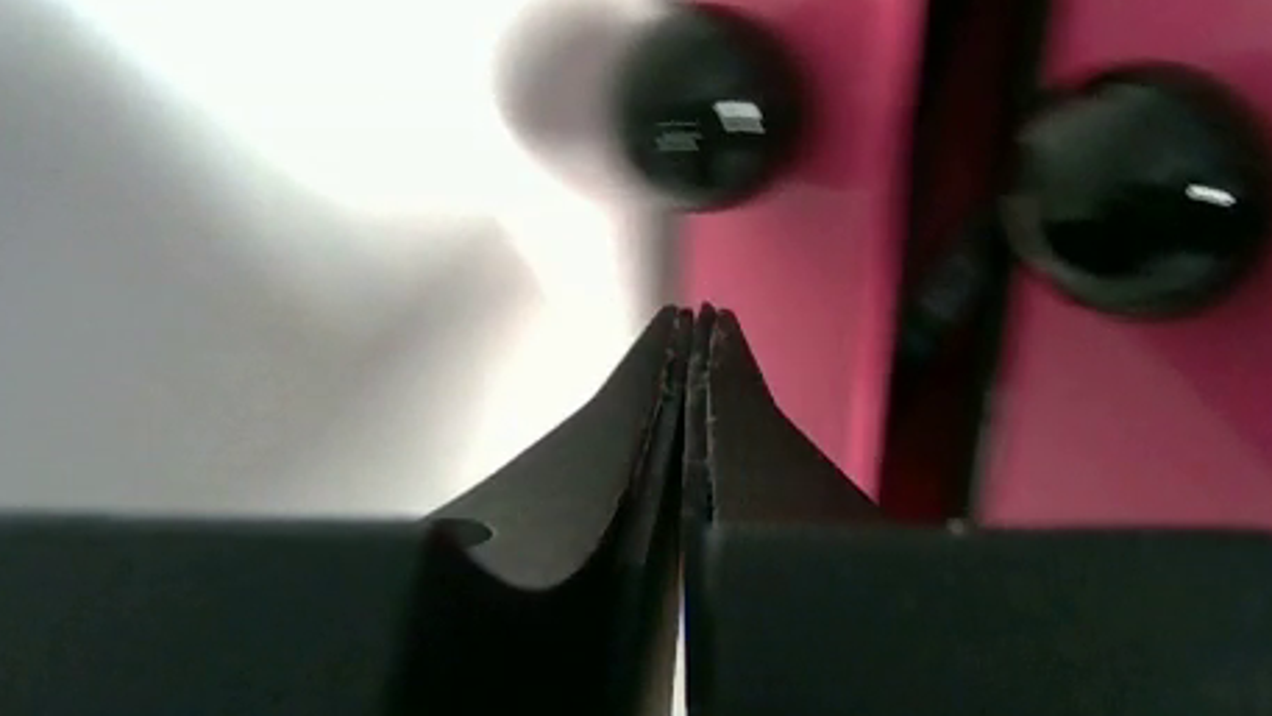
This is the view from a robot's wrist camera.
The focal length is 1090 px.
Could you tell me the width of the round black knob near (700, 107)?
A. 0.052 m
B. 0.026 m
B
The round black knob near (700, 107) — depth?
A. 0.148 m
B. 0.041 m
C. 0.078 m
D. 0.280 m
A
